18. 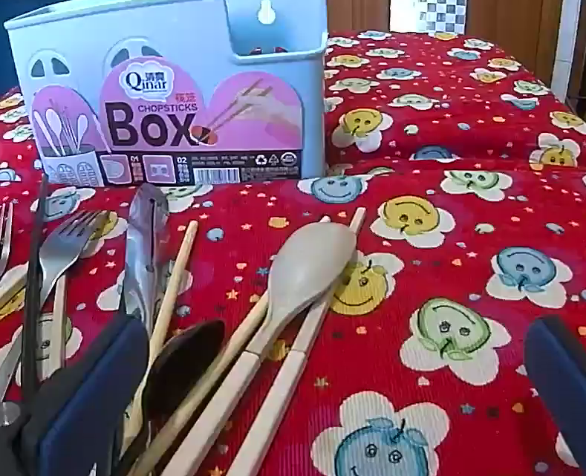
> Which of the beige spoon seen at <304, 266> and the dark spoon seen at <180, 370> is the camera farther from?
the beige spoon
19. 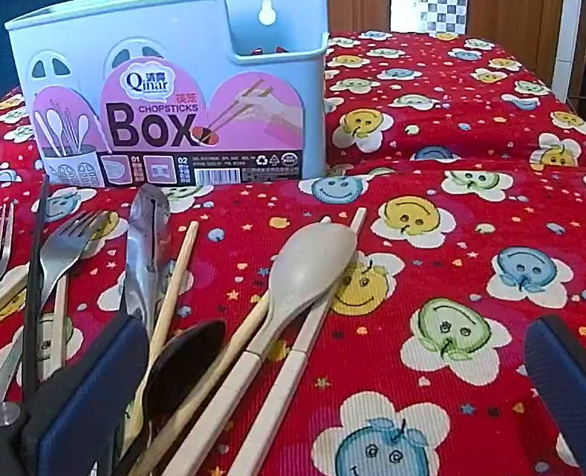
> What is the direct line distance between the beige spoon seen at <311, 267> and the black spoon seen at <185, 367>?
62 millimeters
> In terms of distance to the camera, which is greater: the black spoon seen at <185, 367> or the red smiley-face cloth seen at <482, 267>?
the red smiley-face cloth
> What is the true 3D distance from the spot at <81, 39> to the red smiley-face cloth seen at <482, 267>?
227 millimeters
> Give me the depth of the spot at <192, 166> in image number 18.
249 millimeters
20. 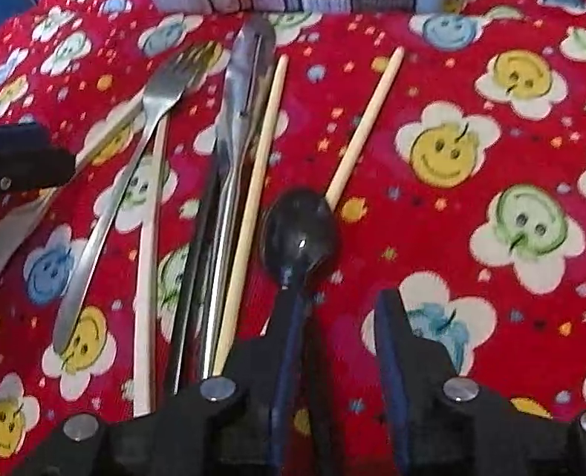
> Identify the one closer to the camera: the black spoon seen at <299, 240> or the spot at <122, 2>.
the black spoon seen at <299, 240>
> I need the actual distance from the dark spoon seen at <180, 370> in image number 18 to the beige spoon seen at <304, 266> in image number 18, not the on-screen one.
63 millimeters
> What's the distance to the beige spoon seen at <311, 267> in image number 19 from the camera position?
170 millimeters
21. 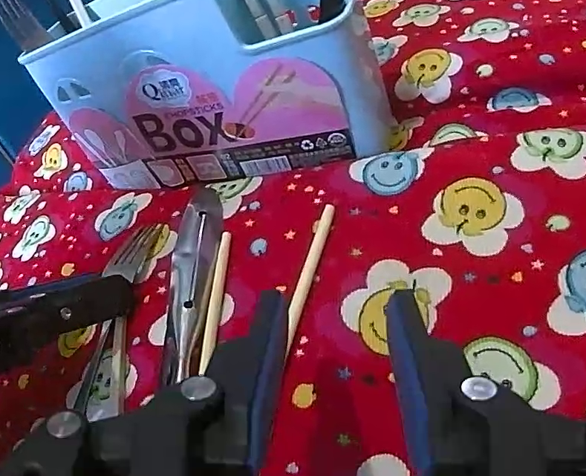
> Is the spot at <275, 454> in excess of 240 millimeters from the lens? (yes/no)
no
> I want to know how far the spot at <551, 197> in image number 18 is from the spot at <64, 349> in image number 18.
238 millimeters
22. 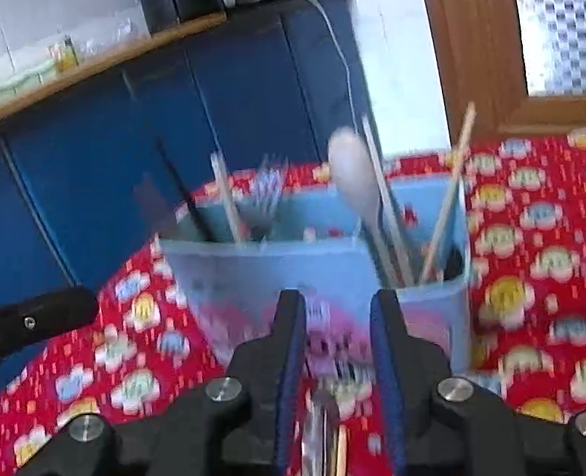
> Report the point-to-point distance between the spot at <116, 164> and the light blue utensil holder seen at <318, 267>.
722 millimeters
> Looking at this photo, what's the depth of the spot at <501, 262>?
324 millimeters
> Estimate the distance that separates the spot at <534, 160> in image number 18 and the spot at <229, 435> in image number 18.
261 millimeters
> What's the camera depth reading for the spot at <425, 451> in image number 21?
73 millimeters
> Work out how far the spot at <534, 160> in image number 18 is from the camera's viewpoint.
277 millimeters
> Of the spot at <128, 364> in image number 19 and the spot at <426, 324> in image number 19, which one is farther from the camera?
the spot at <426, 324> in image number 19
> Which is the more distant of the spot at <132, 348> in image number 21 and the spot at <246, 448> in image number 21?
the spot at <132, 348> in image number 21
